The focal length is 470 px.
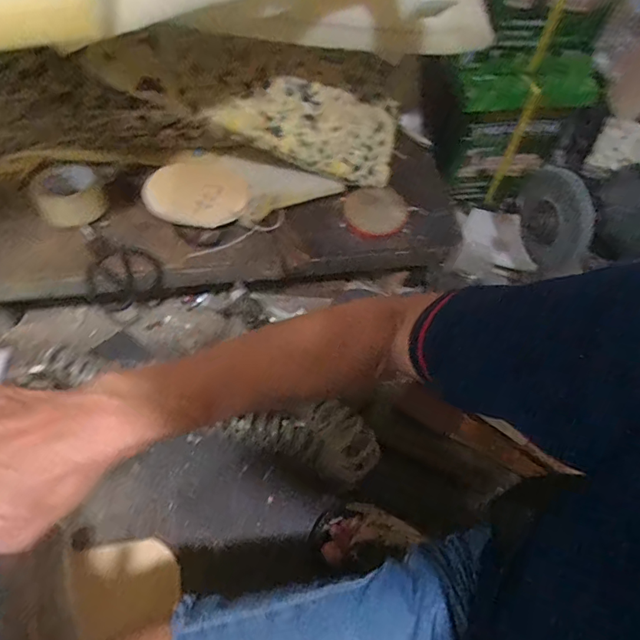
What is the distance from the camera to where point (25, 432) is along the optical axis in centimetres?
26.3

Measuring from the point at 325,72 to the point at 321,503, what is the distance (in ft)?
2.232

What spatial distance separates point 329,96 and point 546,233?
1.418ft

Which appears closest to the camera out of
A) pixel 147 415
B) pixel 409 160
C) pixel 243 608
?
pixel 147 415

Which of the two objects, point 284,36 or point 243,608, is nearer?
point 243,608

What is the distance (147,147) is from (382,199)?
40.3 centimetres

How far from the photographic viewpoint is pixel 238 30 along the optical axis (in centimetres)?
61.7

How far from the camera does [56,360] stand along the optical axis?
2.516ft

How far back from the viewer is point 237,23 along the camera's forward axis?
23.78 inches

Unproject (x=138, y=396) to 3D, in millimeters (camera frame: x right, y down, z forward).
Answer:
(-111, 47, 287)

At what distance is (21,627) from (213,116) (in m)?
0.680

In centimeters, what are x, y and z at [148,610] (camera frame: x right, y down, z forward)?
(-22.6, 38.3, 61.9)

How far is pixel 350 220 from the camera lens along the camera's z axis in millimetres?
755

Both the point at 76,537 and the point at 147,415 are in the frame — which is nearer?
the point at 147,415

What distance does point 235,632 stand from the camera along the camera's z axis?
36.6 centimetres

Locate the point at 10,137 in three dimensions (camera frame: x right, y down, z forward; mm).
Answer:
(-477, -282, 725)

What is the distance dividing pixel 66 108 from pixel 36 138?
3.08 inches

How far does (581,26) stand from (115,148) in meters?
0.851

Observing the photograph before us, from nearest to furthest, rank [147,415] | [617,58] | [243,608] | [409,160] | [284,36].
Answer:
[147,415] → [243,608] → [284,36] → [409,160] → [617,58]

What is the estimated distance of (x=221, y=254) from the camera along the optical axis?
72.8cm

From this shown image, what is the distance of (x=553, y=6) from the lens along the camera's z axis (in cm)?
76.3

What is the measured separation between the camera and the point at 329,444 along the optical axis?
2.246ft

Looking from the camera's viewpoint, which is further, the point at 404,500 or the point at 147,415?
the point at 404,500
